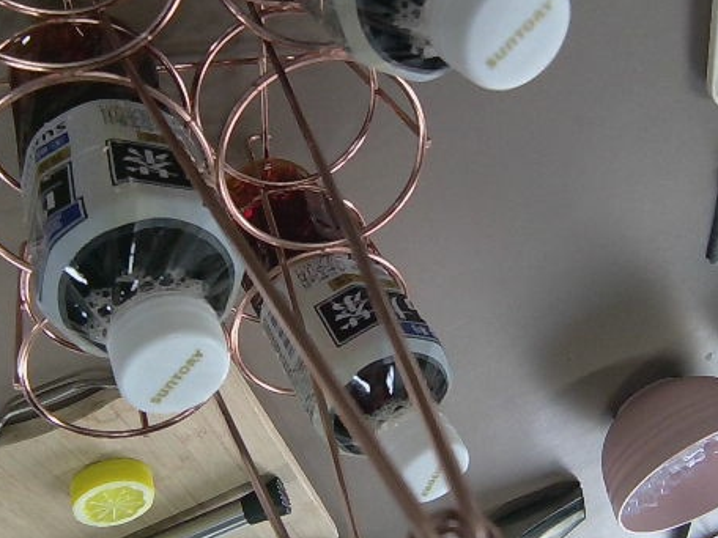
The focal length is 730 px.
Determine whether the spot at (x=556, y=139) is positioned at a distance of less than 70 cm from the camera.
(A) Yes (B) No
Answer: (A)
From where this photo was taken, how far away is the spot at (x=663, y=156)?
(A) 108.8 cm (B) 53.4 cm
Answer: (B)
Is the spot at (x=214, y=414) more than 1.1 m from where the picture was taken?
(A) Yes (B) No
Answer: (B)
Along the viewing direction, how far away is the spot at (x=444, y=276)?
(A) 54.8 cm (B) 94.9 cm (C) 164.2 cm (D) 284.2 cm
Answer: (A)
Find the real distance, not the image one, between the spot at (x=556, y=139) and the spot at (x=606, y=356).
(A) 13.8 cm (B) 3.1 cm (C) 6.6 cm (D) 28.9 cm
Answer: (D)
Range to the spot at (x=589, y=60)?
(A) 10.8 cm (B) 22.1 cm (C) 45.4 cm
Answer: (C)
